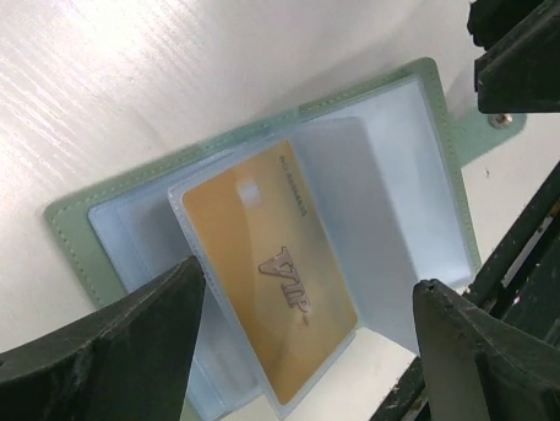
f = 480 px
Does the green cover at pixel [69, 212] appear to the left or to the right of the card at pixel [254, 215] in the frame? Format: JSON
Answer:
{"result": "left"}
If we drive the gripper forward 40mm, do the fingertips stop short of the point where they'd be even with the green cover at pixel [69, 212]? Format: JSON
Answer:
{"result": false}
